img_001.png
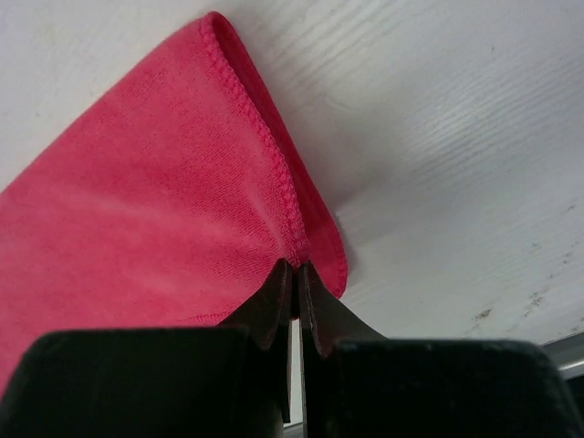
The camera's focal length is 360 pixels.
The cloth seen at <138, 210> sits 204 mm from the camera.
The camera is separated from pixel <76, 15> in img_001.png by 172 mm.
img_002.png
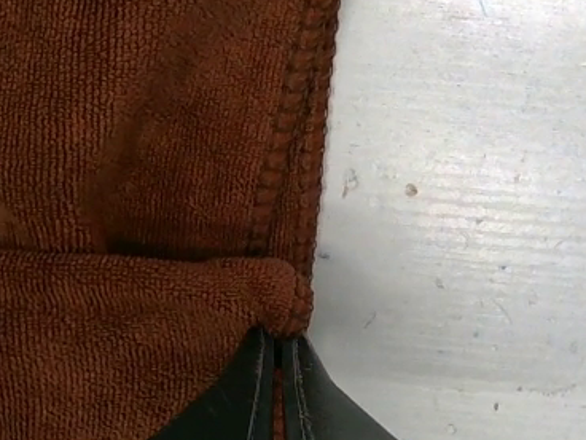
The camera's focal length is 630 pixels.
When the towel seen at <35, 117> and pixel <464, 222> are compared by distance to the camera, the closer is the towel seen at <35, 117>.
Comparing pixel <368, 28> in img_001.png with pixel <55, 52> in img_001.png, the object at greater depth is pixel <55, 52> in img_001.png.
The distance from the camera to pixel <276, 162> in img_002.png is 146 mm.
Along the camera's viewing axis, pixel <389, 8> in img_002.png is 142 mm out.
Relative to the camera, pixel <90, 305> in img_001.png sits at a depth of 253 mm.
